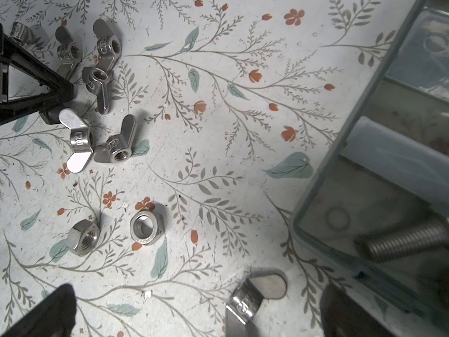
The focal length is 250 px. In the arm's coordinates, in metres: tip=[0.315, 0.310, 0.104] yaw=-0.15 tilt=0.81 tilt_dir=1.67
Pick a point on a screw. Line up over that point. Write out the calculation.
Screw: at (446, 230)
Spot straight below the gripper: (227, 270)
Gap right in the image ≈ 0.126 m
Gap up in the image ≈ 0.023 m
Image right, in the arm's axes = (cos(yaw), sin(yaw)) = (cos(-0.15), sin(-0.15)) = (0.989, -0.149)
Image up, in the arm's axes = (-sin(yaw), cos(yaw)) = (0.149, 0.989)
Move = gap right × image right + gap up × image up = 0.126 × (0.989, -0.149) + 0.023 × (0.149, 0.989) = (0.128, 0.004) m
Target = tip + move = (0.315, 0.310) + (0.128, 0.004) = (0.443, 0.314) m
Distance to move = √(0.128² + 0.004²) = 0.128 m
Lined up before moving (within 0.02 m)? 0.128 ≥ 0.02, so no
